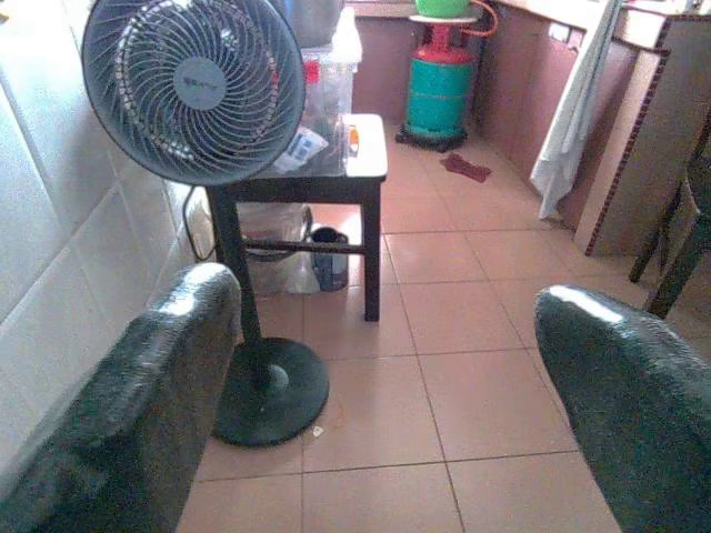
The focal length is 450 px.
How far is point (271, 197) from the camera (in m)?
0.928
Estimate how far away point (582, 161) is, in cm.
142.5
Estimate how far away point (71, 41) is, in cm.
61.0
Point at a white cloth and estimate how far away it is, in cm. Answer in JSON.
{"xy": [553, 172], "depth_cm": 148.0}
